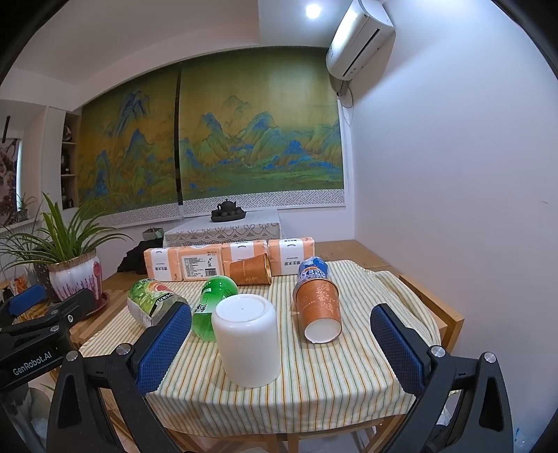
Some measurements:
<question>the orange paper cup at (316, 296) how wide</question>
<answer>From the image, the width of the orange paper cup at (316, 296) is estimated at 6.0 centimeters.</answer>
<question>Give an estimate of the distance between the orange paper cup at (316, 296) and the striped cloth at (340, 383).</question>
<answer>The segment joining the orange paper cup at (316, 296) and the striped cloth at (340, 383) has a length of 13.4 centimeters.</answer>
<question>What's the as-the-crow-flies distance from the green bottle at (218, 288) to the white jar at (243, 320)?</question>
<answer>The 3D distance between the green bottle at (218, 288) and the white jar at (243, 320) comes to 16.0 centimeters.</answer>
<question>which is deeper the striped cloth at (340, 383) or the green bottle at (218, 288)</question>
<answer>Between the striped cloth at (340, 383) and the green bottle at (218, 288), the more distant from the lens is the green bottle.</answer>
<question>hey which is further back, the white jar at (243, 320) or the orange paper cup at (316, 296)</question>
<answer>Comparing how far the white jar at (243, 320) and the orange paper cup at (316, 296) are from the camera, the farther is the orange paper cup.</answer>
